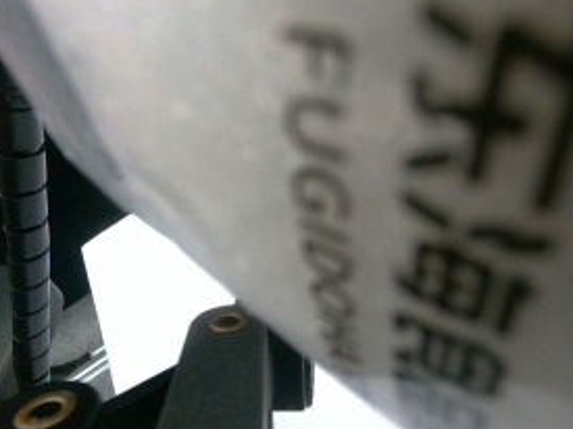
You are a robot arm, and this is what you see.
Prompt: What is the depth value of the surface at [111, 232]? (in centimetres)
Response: 37.6 centimetres.

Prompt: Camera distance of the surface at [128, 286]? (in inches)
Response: 12.8 inches.

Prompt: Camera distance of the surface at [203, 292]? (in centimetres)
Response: 28.8 centimetres.

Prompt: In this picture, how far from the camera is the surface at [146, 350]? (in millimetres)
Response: 277 millimetres.

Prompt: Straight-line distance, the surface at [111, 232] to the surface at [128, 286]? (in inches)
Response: 2.7 inches.

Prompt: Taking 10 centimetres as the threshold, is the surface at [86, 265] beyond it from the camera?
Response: Yes.

